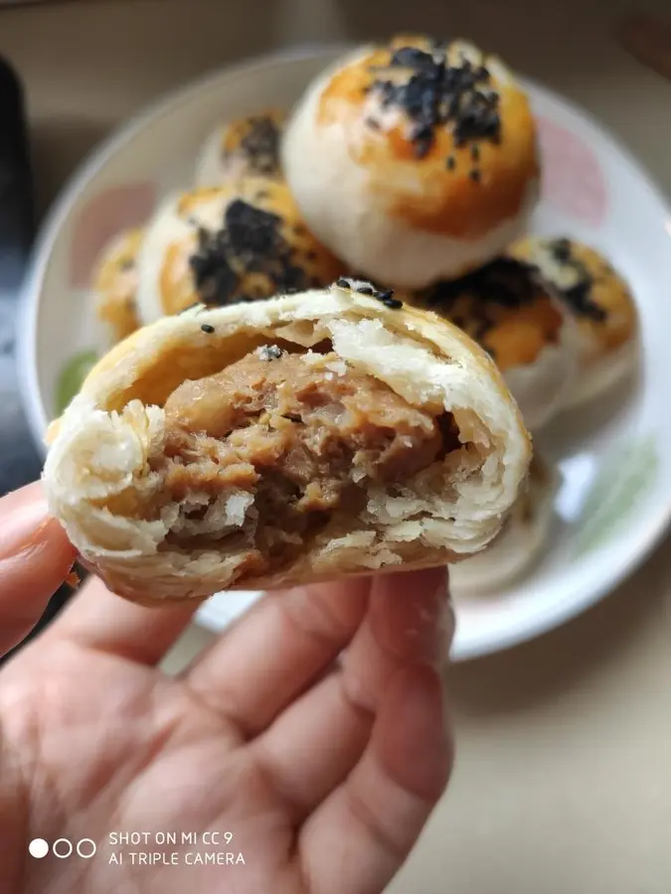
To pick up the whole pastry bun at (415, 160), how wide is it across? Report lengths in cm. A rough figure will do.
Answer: A grasp on the whole pastry bun at (415, 160) requires a jaw opening of about 5 centimeters.
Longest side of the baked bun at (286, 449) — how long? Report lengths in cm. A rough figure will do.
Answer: The span of the baked bun at (286, 449) along its longest direction is 7 centimeters.
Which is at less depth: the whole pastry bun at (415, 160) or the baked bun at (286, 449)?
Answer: Comparing how far the whole pastry bun at (415, 160) and the baked bun at (286, 449) are from the camera, the nearer is the baked bun.
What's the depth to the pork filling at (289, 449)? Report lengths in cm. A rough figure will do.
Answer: The distance from the camera to the pork filling at (289, 449) comes out to 20 centimeters.
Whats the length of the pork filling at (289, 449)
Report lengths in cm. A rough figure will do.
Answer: In the real world, the longest dimension of the pork filling at (289, 449) is about 4 centimeters.
